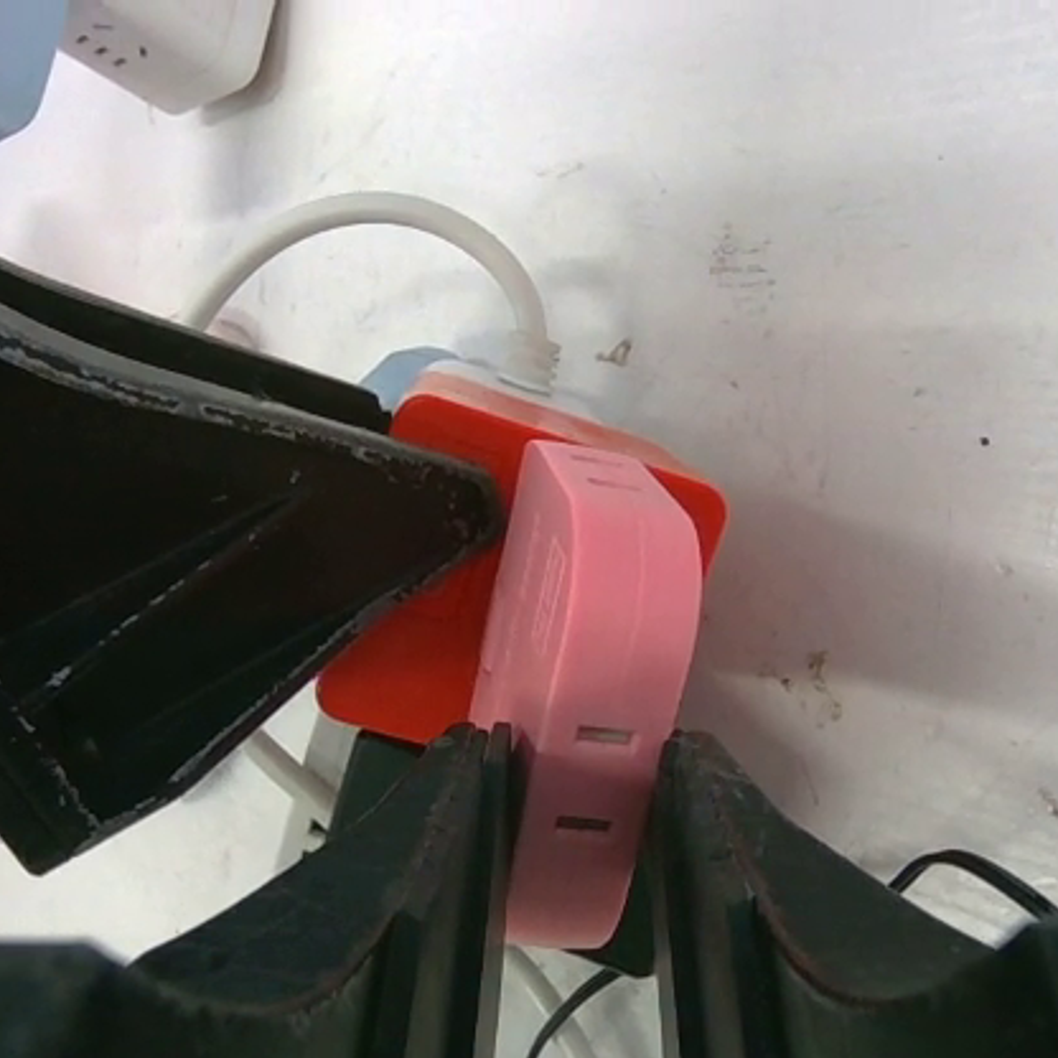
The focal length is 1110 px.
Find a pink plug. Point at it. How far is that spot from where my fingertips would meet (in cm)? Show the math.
Where the fingertips would meet: pixel (577, 744), depth ≈ 14.9 cm
Pink plug: pixel (588, 642), depth ≈ 12.9 cm
Ahead = object depth - fingertip depth = 12.9 - 14.9 = -2.0 cm
Right of the fingertips ≈ 0.2 cm
Down from the fingertips ≈ -1.4 cm
Total distance = √(ahead² + right² + down²) = √((-2.0)² + 0.2² + (-1.4)²) = 2.4 cm
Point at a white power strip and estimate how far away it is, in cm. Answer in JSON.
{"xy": [192, 52], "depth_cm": 35.4}
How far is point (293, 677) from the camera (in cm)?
16.1
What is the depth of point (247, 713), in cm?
15.6
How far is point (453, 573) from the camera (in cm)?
18.1
